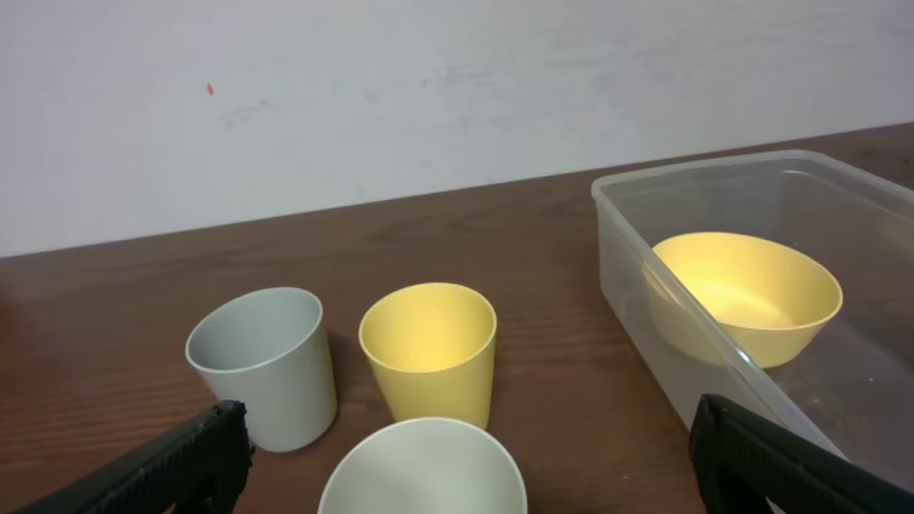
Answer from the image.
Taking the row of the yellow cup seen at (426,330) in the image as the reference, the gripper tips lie below it.
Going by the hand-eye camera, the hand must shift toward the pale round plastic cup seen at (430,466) down.
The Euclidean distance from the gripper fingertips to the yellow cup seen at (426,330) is 21 cm.
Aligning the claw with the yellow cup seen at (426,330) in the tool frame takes 2 cm left and 10 cm down.
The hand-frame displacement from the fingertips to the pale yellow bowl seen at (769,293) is 23 cm right, 10 cm down and 23 cm forward.
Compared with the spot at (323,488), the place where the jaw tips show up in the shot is higher.
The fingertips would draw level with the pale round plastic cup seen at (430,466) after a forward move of 8 cm.
